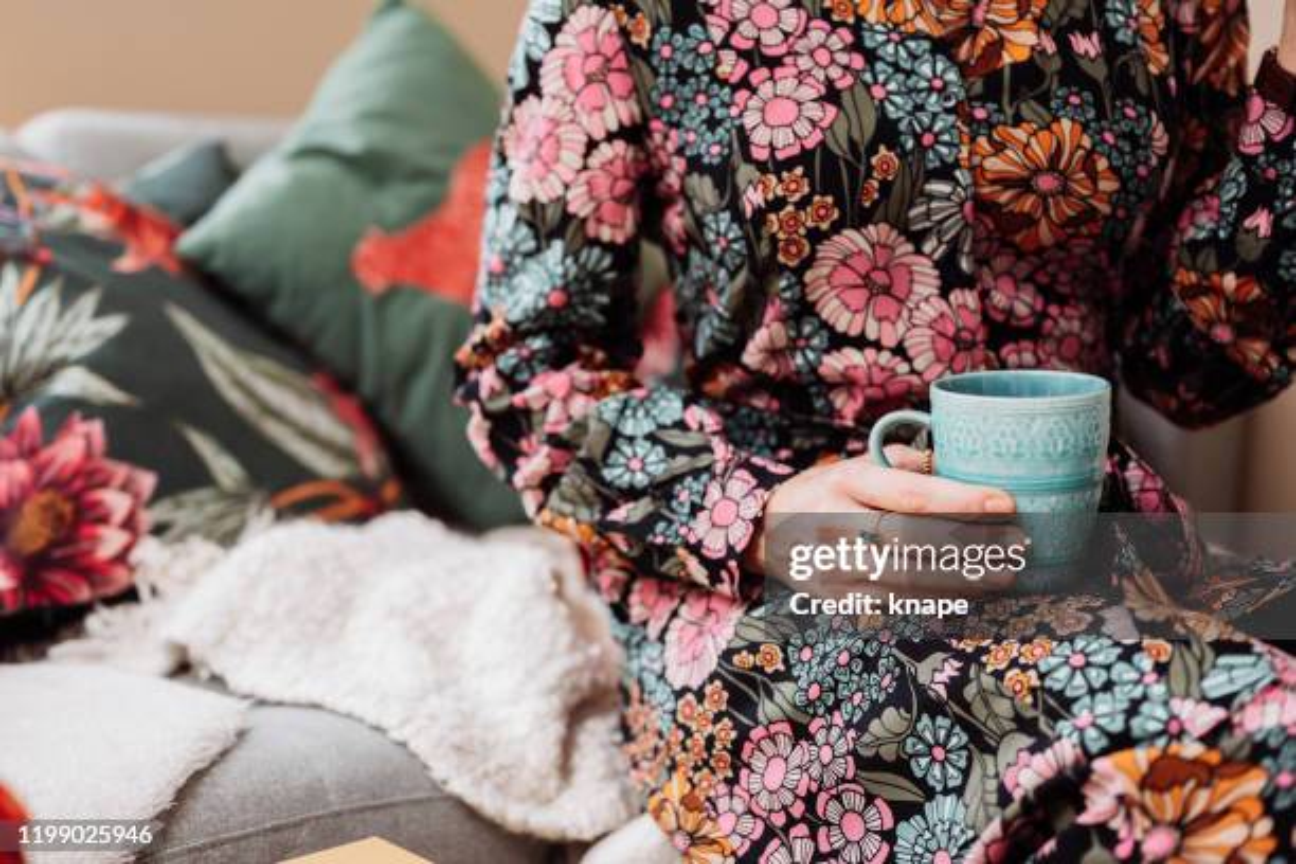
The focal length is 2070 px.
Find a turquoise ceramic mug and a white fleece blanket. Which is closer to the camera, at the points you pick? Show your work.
Turquoise ceramic mug: pixel (1021, 447), depth ≈ 92.8 cm
White fleece blanket: pixel (407, 653), depth ≈ 123.4 cm
Compare the depths: 92.8 < 123.4
Closer: turquoise ceramic mug
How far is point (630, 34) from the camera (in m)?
1.108
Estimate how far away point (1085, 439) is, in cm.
93.4
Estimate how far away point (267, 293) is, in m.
1.521
